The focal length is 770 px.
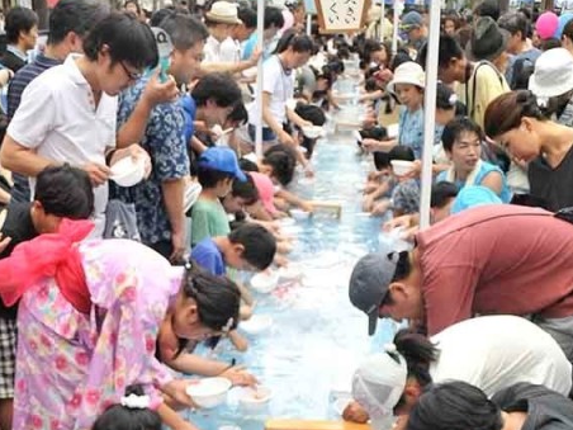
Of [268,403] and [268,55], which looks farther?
[268,55]

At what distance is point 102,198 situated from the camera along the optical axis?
10.3ft

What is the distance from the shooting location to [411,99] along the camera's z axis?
5.25m

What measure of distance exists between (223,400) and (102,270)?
2.71 feet

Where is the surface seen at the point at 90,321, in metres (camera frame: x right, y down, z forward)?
(-0.63, 0.34, 2.46)

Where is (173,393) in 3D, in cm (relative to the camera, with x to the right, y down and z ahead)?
(-40, 64, 272)

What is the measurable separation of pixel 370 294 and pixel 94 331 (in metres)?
0.91

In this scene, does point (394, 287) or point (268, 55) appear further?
point (268, 55)

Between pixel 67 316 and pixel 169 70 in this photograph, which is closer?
pixel 67 316

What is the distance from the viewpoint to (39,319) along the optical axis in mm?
2470

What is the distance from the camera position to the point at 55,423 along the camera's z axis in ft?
8.41

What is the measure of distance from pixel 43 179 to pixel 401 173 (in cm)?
263

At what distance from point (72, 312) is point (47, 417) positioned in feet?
1.34

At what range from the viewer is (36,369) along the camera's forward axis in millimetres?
2551

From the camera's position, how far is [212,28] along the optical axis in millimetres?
6686

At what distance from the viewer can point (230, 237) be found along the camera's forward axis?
3.45 m

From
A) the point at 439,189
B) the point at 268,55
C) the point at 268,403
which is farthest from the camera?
the point at 268,55

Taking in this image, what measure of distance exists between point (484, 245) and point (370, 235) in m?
2.93

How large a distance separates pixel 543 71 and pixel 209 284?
237 cm

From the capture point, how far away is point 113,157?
3.14m

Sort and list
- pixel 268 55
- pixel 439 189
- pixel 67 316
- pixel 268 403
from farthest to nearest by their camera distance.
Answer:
pixel 268 55 > pixel 439 189 > pixel 268 403 > pixel 67 316

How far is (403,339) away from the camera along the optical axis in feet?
7.88

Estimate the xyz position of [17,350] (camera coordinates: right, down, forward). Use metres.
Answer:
(-0.95, 0.48, 2.67)
